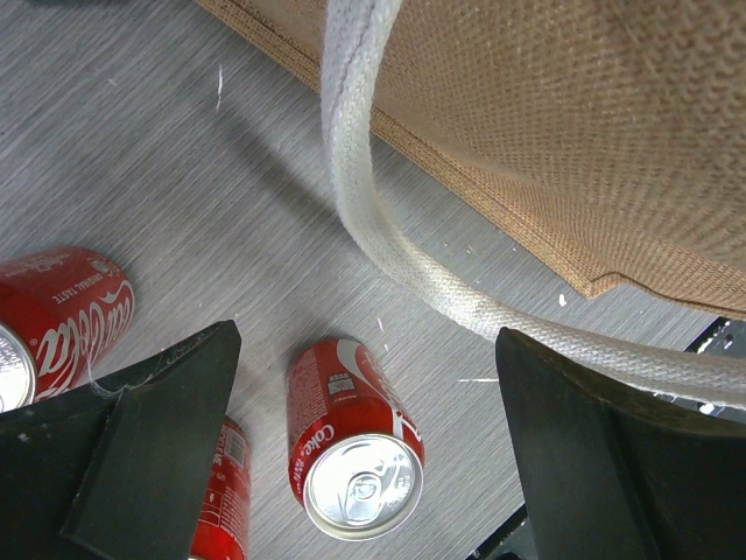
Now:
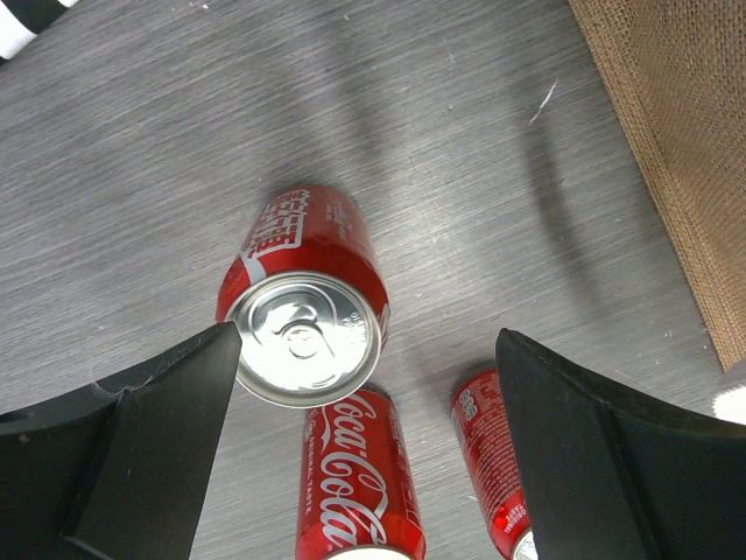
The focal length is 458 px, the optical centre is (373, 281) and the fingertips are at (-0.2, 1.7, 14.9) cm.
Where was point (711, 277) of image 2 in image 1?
[473, 182]
